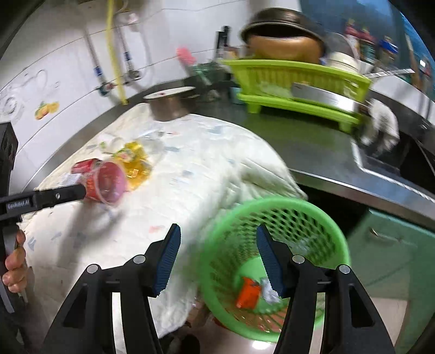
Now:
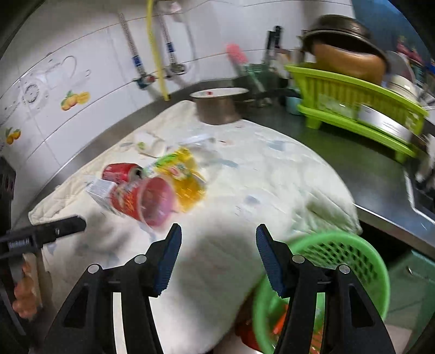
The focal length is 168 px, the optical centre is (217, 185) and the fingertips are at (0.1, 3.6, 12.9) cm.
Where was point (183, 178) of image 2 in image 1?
[130, 161]
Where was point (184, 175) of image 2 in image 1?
[131, 158]
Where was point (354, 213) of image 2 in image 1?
[290, 177]
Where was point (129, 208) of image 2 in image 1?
[91, 190]
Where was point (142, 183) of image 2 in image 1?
[98, 167]
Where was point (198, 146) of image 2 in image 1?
[147, 139]
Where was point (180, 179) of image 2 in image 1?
[128, 161]
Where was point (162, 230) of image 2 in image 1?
[117, 206]
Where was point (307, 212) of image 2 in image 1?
[245, 182]
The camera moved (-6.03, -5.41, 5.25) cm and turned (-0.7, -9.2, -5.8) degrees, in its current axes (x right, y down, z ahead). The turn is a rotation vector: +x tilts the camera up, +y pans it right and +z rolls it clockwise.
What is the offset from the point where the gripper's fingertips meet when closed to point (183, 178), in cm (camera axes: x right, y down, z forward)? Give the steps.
Match in image 1: (130, 161)
Lens distortion: too large to triangulate
Estimated depth ≈ 26.1 cm
Right of the camera = (x - centre x) × depth / focal length = (183 - 217) × 26.1 / 168 = -5.3 cm
Down from the camera = (y - centre y) × depth / focal length = (178 - 185) × 26.1 / 168 = -1.1 cm
From the fingertips = (right, down, depth) - fingertips = (-5.3, -1.1, 26.1) - (0.1, 3.6, 12.9) = (-5.4, -4.7, 13.2) cm
Is that point where the fingertips would close? no
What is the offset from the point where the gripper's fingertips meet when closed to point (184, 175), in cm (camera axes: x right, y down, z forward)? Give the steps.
Match in image 1: (131, 158)
Lens distortion: too large to triangulate
Estimated depth ≈ 26.1 cm
Right of the camera = (x - centre x) × depth / focal length = (184 - 217) × 26.1 / 168 = -5.1 cm
Down from the camera = (y - centre y) × depth / focal length = (175 - 185) × 26.1 / 168 = -1.6 cm
From the fingertips = (right, down, depth) - fingertips = (-5.1, -1.6, 26.1) - (0.1, 3.6, 12.9) = (-5.2, -5.2, 13.2) cm
Is that point where the fingertips would close? no
